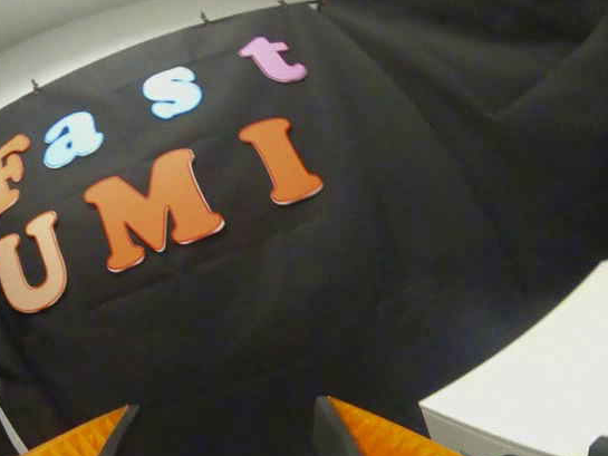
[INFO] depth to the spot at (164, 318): 966 mm
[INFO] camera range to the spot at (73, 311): 922 mm
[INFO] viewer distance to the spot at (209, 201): 1042 mm
